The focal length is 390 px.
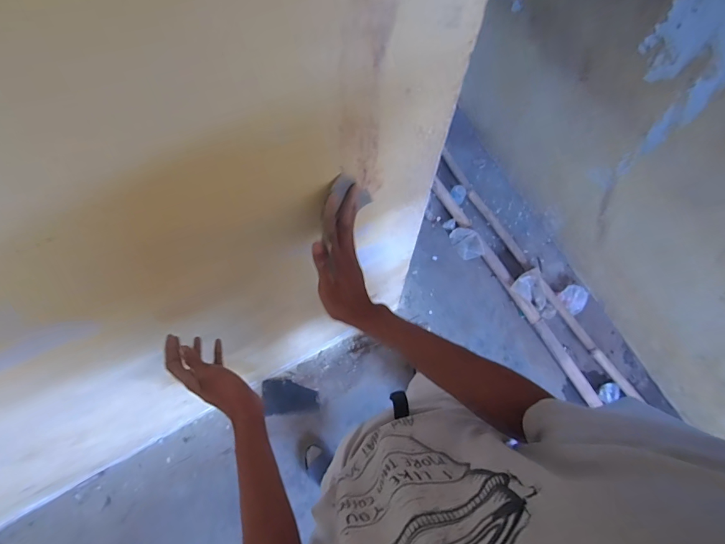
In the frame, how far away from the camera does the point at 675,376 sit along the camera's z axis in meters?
1.460

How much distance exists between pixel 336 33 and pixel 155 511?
1837 millimetres

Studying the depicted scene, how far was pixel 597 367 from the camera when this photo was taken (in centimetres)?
158.2

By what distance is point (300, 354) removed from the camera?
5.312 feet

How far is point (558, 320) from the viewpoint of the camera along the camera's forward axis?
5.369 feet

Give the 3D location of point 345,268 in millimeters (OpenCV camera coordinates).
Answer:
(-24, -5, 532)

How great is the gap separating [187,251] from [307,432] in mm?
1077

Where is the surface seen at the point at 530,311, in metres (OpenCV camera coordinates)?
(0.711, 0.168, 1.651)

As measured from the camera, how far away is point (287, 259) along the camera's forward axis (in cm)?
82.9

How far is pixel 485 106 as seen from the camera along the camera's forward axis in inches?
64.02

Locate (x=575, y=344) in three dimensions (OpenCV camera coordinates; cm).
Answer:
(88.1, 30.0, 161.1)

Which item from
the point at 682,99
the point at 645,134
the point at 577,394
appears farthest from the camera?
the point at 577,394

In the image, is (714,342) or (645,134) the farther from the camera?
(714,342)

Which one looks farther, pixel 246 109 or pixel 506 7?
pixel 506 7

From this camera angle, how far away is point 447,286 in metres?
1.718

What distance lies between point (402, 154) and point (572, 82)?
41.76 inches

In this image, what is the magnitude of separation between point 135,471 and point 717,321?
2.103 metres

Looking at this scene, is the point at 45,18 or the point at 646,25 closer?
the point at 45,18

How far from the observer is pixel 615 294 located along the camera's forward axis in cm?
156.7

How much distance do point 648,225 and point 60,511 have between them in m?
2.359

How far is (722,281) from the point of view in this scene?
1.130m

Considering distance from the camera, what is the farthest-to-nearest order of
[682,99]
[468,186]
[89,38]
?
[468,186], [682,99], [89,38]

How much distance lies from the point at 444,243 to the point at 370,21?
1.483 meters
